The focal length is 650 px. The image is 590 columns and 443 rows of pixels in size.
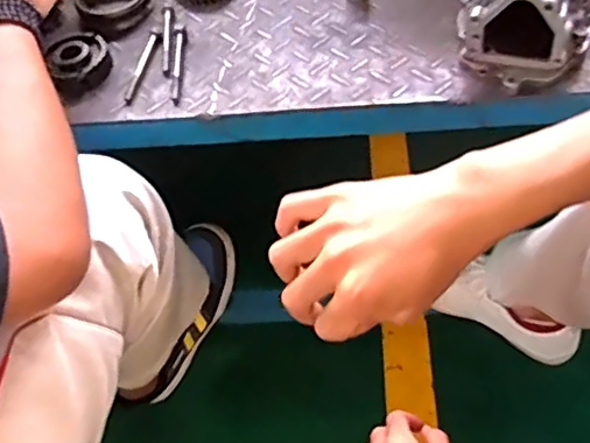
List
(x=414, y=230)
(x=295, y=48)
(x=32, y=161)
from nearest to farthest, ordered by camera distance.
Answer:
(x=414, y=230), (x=32, y=161), (x=295, y=48)

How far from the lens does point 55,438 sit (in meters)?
0.54

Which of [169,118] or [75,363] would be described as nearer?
[75,363]

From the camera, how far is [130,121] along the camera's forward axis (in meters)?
0.64

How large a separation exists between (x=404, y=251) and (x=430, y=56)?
1.088 feet

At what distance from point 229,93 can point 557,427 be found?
30.86 inches

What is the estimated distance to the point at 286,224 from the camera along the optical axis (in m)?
0.44

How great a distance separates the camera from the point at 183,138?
65.5 centimetres

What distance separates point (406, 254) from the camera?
0.38 meters

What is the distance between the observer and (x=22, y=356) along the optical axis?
49.7cm

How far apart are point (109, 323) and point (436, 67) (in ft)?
1.26

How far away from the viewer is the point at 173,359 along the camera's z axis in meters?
0.95

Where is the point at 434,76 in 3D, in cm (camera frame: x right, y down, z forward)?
(13.7, -14.3, 62.3)

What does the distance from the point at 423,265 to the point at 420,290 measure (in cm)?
1.6

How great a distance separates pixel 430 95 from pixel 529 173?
0.25 m

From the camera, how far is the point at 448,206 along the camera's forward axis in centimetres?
38.1

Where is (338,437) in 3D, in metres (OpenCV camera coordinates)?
(0.095, 0.455, 1.393)

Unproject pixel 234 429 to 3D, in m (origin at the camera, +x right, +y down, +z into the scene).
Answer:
(-0.116, 0.416, 1.347)

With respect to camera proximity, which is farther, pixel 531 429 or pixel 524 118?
pixel 531 429

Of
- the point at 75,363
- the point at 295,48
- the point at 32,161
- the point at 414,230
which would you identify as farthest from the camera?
the point at 295,48

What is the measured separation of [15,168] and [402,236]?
26.8 cm

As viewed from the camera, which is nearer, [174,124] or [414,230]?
[414,230]

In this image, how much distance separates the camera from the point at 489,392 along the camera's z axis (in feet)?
3.55
